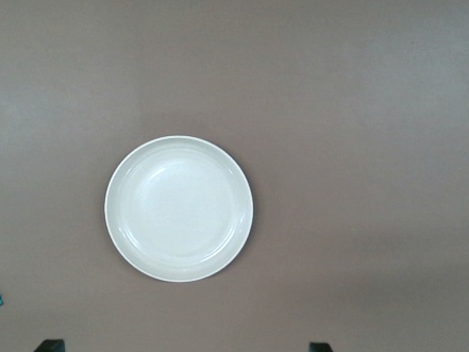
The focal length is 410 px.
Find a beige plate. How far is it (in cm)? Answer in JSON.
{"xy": [178, 208], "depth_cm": 57.1}
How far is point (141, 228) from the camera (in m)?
0.573
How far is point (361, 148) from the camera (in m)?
0.569
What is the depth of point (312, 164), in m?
0.571
